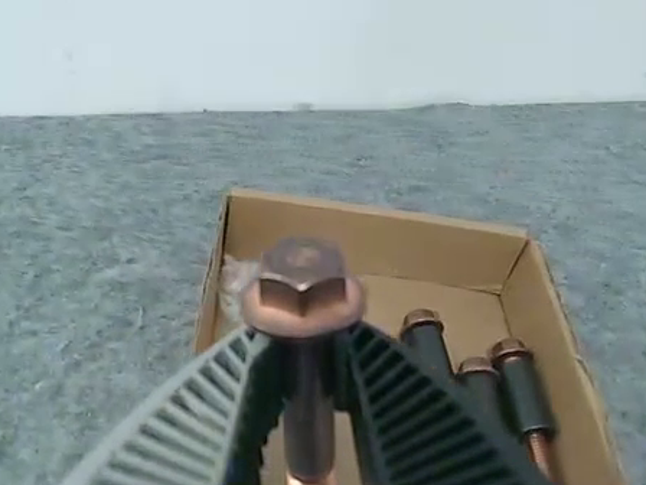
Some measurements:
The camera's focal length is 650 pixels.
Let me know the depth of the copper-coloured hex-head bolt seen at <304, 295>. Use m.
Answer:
Looks like 0.102 metres.
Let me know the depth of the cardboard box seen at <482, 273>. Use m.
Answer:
Looks like 0.340 metres.
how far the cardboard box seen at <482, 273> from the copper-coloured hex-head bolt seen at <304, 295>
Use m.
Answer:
Around 0.249 metres, point to point.
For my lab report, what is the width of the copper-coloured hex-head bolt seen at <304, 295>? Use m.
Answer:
Looks like 0.019 metres.
